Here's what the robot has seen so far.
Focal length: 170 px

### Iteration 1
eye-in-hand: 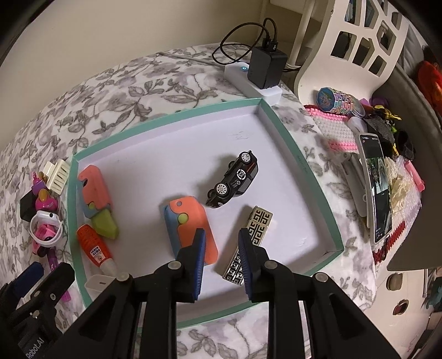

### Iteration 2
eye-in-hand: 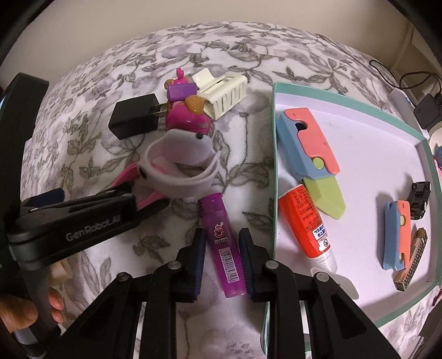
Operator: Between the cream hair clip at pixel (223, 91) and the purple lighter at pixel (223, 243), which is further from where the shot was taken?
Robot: The cream hair clip.
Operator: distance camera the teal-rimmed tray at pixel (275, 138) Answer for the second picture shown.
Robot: 11.6 cm.
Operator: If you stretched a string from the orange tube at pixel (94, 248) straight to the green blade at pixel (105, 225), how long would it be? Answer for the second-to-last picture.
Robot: 3.1 cm.
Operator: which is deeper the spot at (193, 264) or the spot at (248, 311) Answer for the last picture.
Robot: The spot at (248, 311).
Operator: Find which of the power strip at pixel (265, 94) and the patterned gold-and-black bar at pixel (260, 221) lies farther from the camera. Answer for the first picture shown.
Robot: The power strip.
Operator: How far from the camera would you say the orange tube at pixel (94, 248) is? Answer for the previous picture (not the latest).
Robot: 13.8 cm.
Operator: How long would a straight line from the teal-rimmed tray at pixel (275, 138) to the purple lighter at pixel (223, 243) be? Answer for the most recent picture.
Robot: 8.5 cm.
